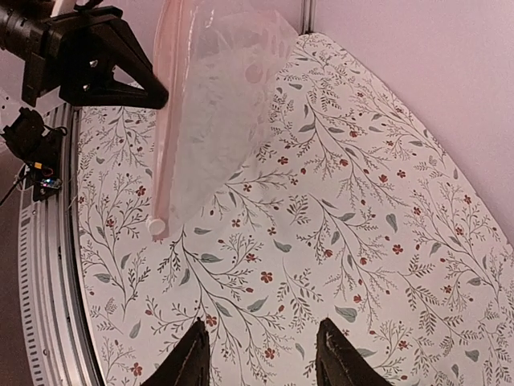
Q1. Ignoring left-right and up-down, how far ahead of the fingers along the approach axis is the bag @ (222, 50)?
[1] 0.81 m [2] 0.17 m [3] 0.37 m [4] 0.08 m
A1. 2

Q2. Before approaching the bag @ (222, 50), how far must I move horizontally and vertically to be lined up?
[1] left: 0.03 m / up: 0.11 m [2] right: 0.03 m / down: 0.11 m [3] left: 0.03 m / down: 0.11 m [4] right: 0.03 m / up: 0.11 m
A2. 1

